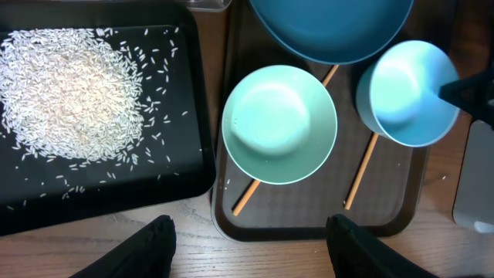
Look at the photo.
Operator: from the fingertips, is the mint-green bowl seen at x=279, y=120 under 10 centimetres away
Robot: No.
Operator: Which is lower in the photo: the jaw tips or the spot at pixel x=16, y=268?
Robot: The spot at pixel x=16, y=268.
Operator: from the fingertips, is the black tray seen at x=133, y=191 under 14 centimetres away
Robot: No.
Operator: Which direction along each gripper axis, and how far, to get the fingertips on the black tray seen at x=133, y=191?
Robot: Left by 12.5 centimetres; down by 9.8 centimetres; forward by 14.6 centimetres.
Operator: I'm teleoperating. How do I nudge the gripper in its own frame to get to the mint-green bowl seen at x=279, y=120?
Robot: Right by 3.6 centimetres; down by 3.9 centimetres; forward by 20.7 centimetres.
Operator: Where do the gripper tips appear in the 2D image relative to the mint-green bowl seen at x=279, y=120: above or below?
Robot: Below.
